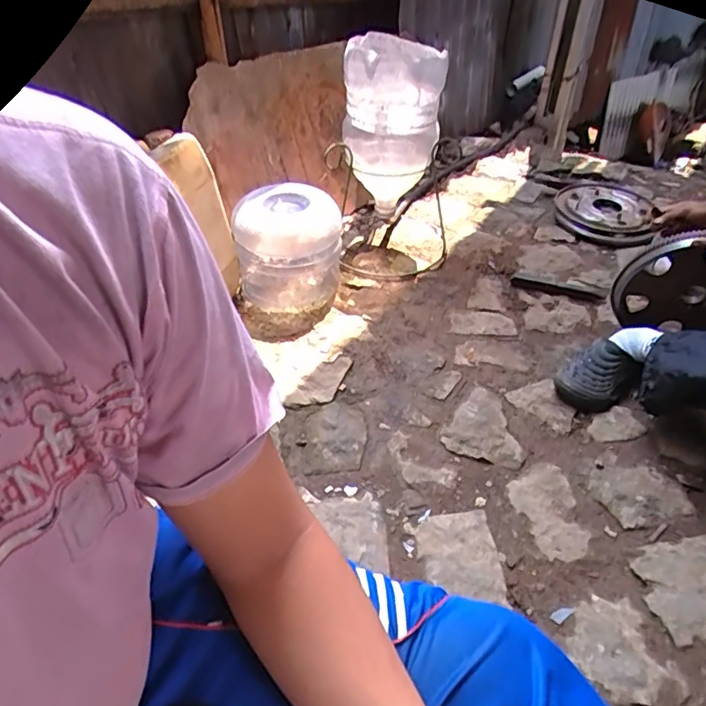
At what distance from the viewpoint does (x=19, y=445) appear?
0.24m

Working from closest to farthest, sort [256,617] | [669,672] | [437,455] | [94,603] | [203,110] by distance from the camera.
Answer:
[94,603]
[256,617]
[669,672]
[437,455]
[203,110]

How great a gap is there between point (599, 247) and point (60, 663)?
1599 mm

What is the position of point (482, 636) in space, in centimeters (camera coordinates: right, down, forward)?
(11.4, 24.9, 47.7)

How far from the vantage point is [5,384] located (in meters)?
0.23

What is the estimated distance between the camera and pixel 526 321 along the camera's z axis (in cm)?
140.6

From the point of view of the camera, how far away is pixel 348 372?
120.0 cm

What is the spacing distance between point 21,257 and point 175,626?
0.33 metres

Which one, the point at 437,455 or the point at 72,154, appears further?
the point at 437,455

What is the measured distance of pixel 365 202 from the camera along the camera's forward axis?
1706 mm

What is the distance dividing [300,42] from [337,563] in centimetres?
145.5

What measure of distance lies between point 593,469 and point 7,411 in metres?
1.01

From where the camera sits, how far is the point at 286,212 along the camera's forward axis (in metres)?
1.27

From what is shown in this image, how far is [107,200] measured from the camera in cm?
25.5

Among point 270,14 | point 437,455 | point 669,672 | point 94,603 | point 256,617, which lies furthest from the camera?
point 270,14

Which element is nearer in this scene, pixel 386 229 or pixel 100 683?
pixel 100 683

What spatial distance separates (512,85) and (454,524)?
5.595ft

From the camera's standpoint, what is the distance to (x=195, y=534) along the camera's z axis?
399mm

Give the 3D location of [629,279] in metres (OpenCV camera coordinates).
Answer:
(0.637, -0.170, 1.252)

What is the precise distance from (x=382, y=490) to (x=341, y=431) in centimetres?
14.8

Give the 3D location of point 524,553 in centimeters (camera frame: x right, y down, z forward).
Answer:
(29.1, 34.0, 92.2)

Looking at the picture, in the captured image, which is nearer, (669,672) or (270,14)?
(669,672)

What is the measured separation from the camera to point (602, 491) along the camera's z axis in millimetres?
986
